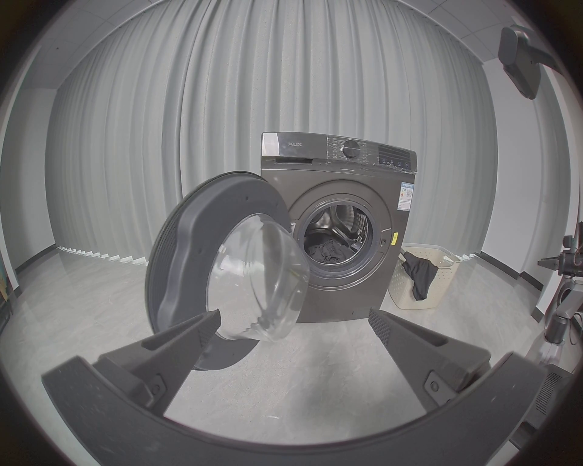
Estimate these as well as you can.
Depth reading at the spot at (162, 136), in centimeters? Digits only. 81.8
depth of the spot at (188, 108)
[centimeters] Digits only. 77.3
Pick the farther one: the spot at (426, 159) or the spot at (367, 148). spot at (426, 159)
Estimate how far from the lens the spot at (277, 97) is. [centimeters] Digits only. 84.3
In this picture, how far from the camera is the spot at (226, 125), in centimeters? Digits only. 86.6
How far does the camera sit from the spot at (221, 121), in centimeters? Digits only. 86.1
